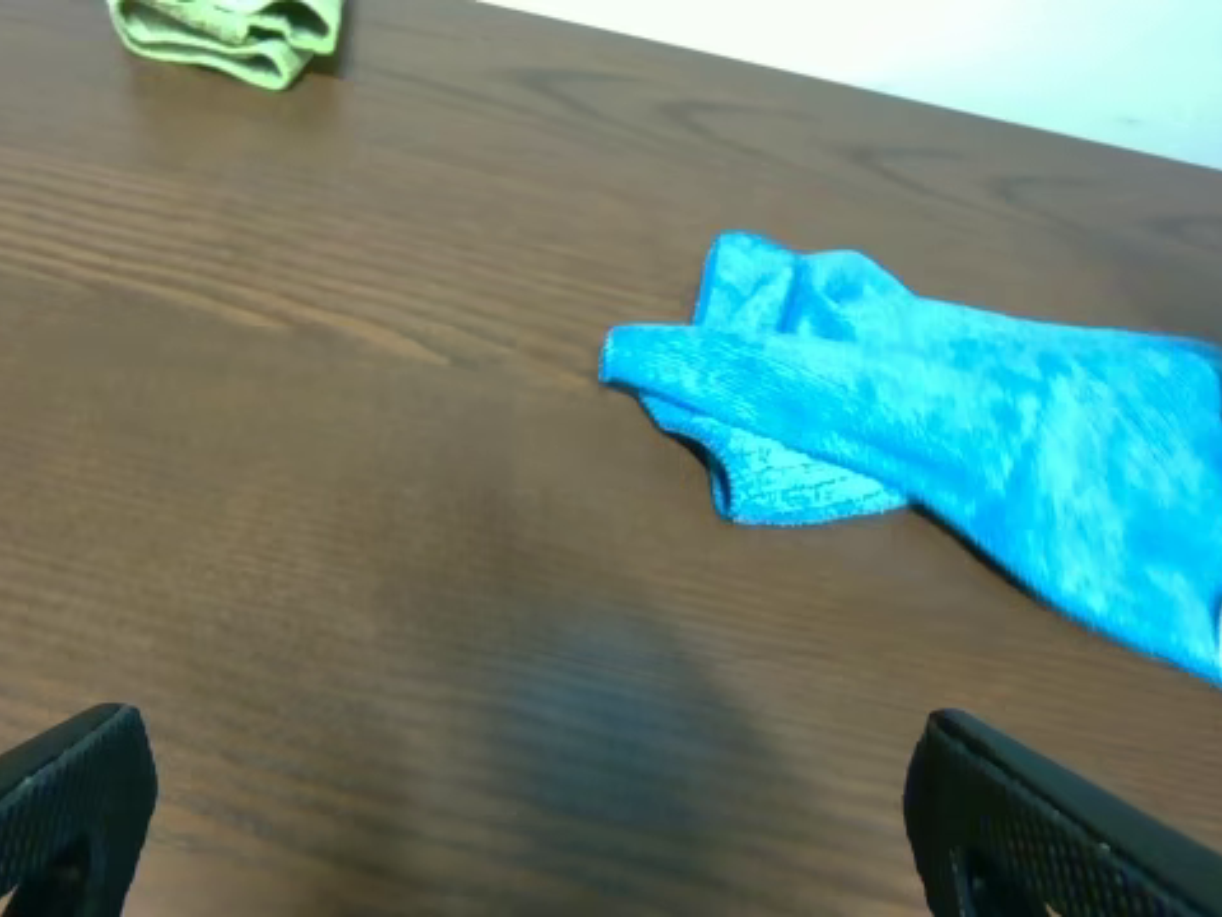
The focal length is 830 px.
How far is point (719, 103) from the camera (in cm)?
50.5
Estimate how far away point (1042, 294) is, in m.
0.425
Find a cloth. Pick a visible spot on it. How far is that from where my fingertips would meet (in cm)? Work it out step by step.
Where the fingertips would meet: pixel (515, 752), depth ≈ 9.5 cm
Cloth: pixel (253, 39), depth ≈ 40.8 cm
Forward = object depth − fingertip depth = 40.8 − 9.5 = 31.3 cm
Right of the fingertips ≈ -13.3 cm
Down from the fingertips ≈ -24.2 cm
Distance = √(forward² + right² + down²) = √(31.3² + (-13.3)² + (-24.2)²) = 41.7 cm
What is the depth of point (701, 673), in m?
0.248
